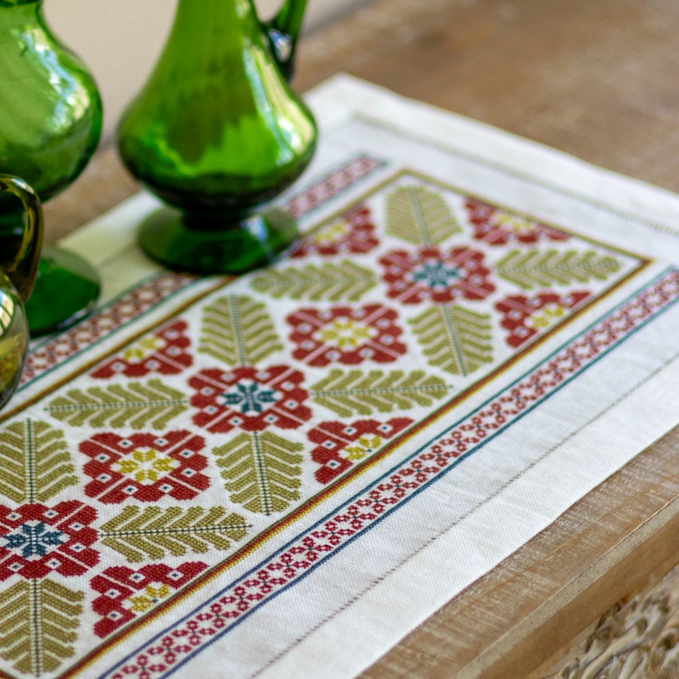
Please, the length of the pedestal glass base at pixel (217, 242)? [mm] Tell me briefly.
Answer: In real life, the pedestal glass base at pixel (217, 242) is about 85 millimetres long.
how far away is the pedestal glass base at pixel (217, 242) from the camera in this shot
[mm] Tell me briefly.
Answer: The pedestal glass base at pixel (217, 242) is at a depth of 1180 millimetres.
